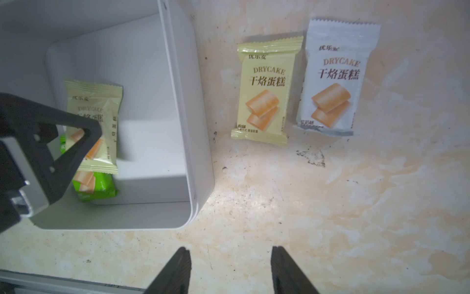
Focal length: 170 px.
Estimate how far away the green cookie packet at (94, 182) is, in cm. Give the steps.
Physical size ~ 3.1 cm
Edges: (93, 172), (97, 199)
Size in pixels = sqrt((97 - 93)**2 + (199 - 172)**2) = 27 px
Depth = focal length * physical size / size in pixels = 170 * 3.1 / 27 = 19.5 cm
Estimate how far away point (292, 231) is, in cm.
18.2
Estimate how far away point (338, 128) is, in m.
0.140
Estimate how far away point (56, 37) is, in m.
0.168
